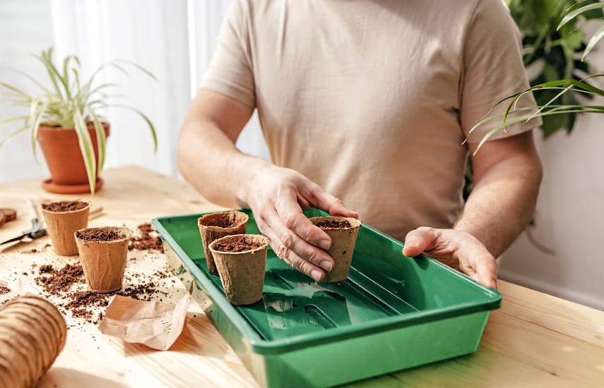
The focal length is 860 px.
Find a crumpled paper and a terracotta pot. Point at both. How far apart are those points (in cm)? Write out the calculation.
Crumpled paper: at (145, 321), depth ~ 92.0 cm
Terracotta pot: at (66, 153), depth ~ 148.2 cm
Offset across the image ~ 31.5 cm
Depth offset = 148.2 - 92.0 = 56.2 cm
Straight-line distance = sqrt(offset across the image**2 + depth offset**2) = sqrt(31.5**2 + 56.2**2) = 64.4 cm
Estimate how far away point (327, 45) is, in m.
1.330
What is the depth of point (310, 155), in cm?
136.7
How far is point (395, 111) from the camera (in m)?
1.276
